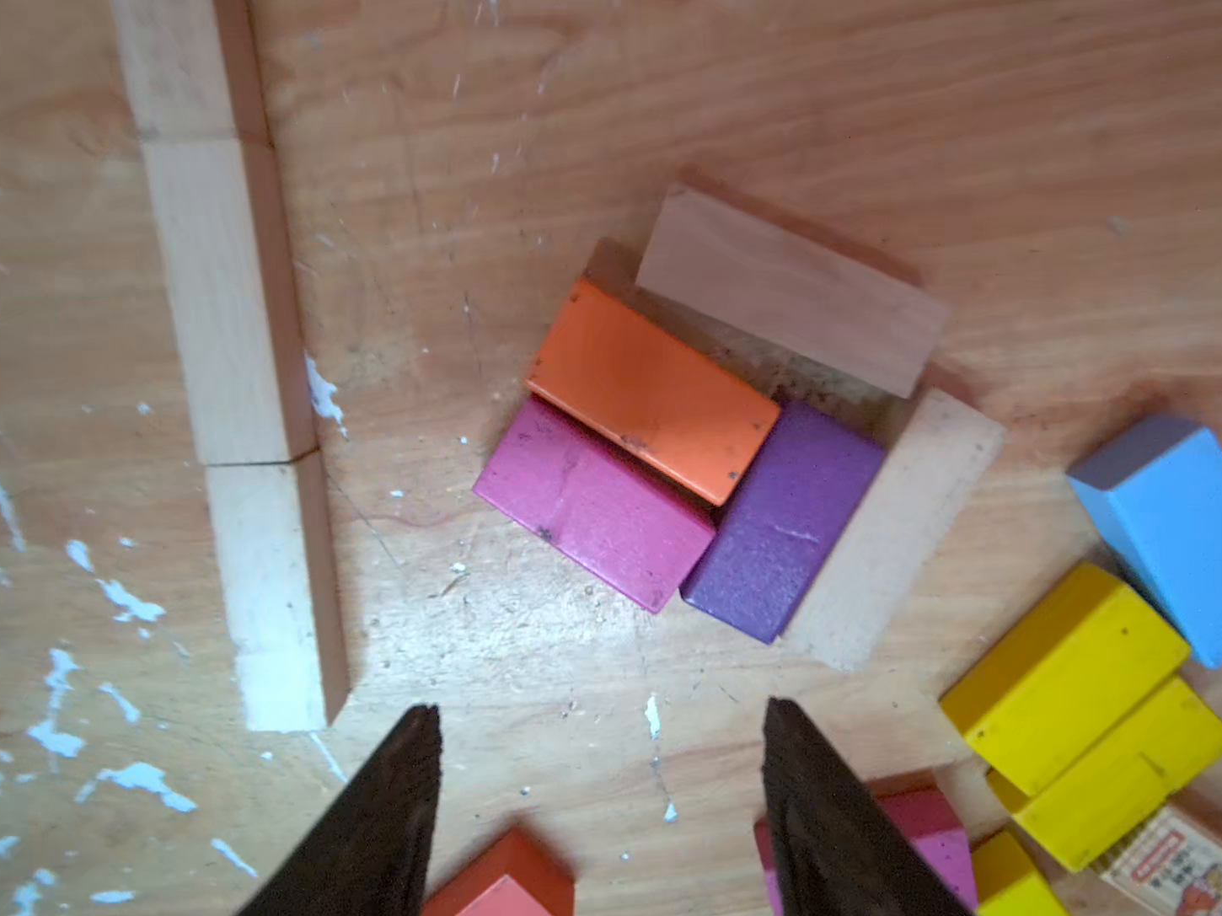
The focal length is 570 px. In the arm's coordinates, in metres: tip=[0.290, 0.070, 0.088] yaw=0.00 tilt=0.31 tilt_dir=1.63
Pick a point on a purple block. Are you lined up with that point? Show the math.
Purple block: at (784, 523)
Going straight down, the gripper lands at: (613, 576)
Error right in the picture ≈ 0.046 m
Error up in the picture ≈ 0.015 m
Picture right, in the arm's axes = (cos(yaw), sin(yaw)) = (cos(0.00), sin(0.00)) = (1.000, 0.000)
Picture up, in the arm's axes = (-sin(yaw), cos(yaw)) = (0.000, 1.000)
Move = error right × picture right + error up × picture up = 0.046 × (1.000, 0.000) + 0.015 × (0.000, 1.000) = (0.046, 0.015) m
Target = tip + move = (0.290, 0.070) + (0.046, 0.015) = (0.336, 0.085) m
Distance to move = √(0.046² + 0.015²) = 0.048 m
Lined up (within 0.02 m)? 0.048 ≥ 0.02, so no
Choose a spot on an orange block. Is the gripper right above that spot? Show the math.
Orange block: at (652, 391)
Going straight down, the gripper lands at: (613, 576)
Error right in the picture ≈ 0.010 m
Error up in the picture ≈ 0.048 m
Picture right, in the arm's axes = (cos(yaw), sin(yaw)) = (cos(0.00), sin(0.00)) = (1.000, 0.000)
Picture up, in the arm's axes = (-sin(yaw), cos(yaw)) = (0.000, 1.000)
Move = error right × picture right + error up × picture up = 0.010 × (1.000, 0.000) + 0.048 × (0.000, 1.000) = (0.010, 0.048) m
Target = tip + move = (0.290, 0.070) + (0.010, 0.048) = (0.300, 0.118) m
Distance to move = √(0.010² + 0.048²) = 0.049 m
Lined up (within 0.02 m)? 0.049 ≥ 0.02, so no
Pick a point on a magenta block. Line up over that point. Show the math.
Magenta block: at (593, 502)
Going straight down, the gripper lands at: (613, 576)
Error right in the picture ≈ -0.005 m
Error up in the picture ≈ 0.020 m
Picture right, in the arm's axes = (cos(yaw), sin(yaw)) = (cos(0.00), sin(0.00)) = (1.000, 0.000)
Picture up, in the arm's axes = (-sin(yaw), cos(yaw)) = (0.000, 1.000)
Move = error right × picture right + error up × picture up = -0.005 × (1.000, 0.000) + 0.020 × (0.000, 1.000) = (-0.005, 0.020) m
Target = tip + move = (0.290, 0.070) + (-0.005, 0.020) = (0.285, 0.090) m
Distance to move = √((-0.005)² + 0.020²) = 0.021 m
Already lined up (within 0.02 m)? 0.021 ≥ 0.02, so no
